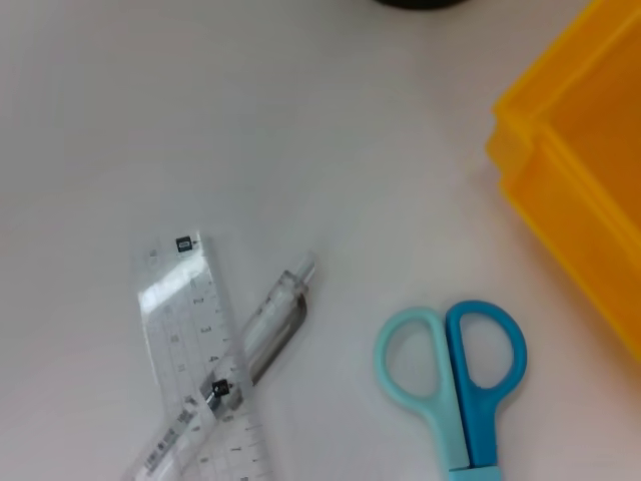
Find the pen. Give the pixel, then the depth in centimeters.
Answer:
[265,325], 21.8 centimeters

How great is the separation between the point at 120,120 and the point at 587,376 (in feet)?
0.660

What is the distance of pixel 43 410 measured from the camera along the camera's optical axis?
212 mm

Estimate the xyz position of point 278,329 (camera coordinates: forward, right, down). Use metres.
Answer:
(0.218, -0.017, 0.031)

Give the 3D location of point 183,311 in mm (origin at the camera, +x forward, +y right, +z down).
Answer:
(222, -53, 25)

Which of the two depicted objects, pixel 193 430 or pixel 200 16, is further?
pixel 200 16

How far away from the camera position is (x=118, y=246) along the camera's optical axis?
22.9cm

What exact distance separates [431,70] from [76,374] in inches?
7.05

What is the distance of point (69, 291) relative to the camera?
0.225 metres

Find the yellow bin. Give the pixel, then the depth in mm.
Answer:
(581, 200), 186 mm

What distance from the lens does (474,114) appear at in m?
0.245

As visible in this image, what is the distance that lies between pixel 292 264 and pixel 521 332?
86 millimetres

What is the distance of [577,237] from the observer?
0.656 ft

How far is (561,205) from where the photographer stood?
0.198m

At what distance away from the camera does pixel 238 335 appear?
220 mm

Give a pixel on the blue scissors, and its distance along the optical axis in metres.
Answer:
(456, 372), 0.213 metres

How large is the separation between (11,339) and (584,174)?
201 mm

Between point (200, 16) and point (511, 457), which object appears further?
point (200, 16)

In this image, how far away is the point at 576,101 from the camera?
205 mm

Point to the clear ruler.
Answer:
(201, 332)
